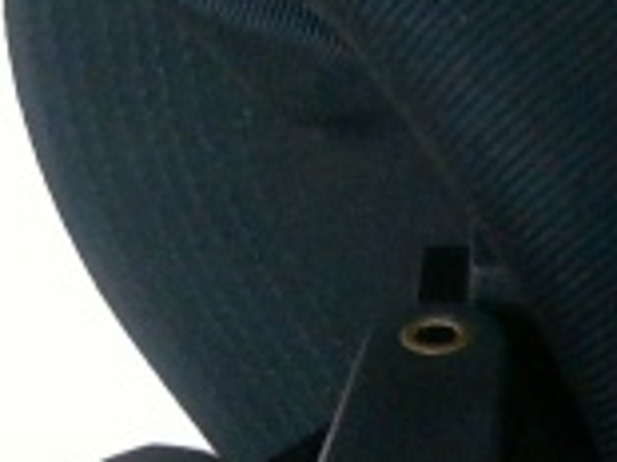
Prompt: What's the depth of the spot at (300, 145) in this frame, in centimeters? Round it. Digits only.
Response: 16

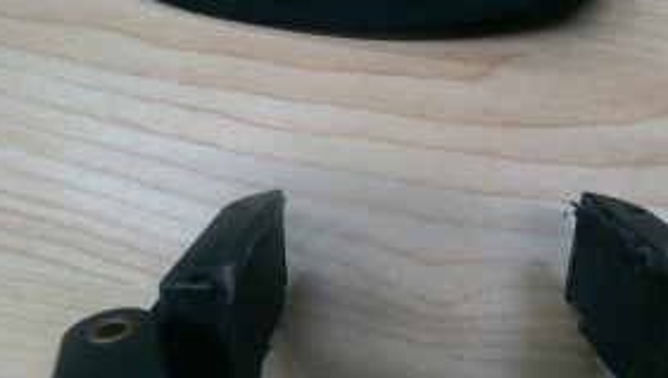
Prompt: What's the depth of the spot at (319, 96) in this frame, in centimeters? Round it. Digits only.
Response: 14

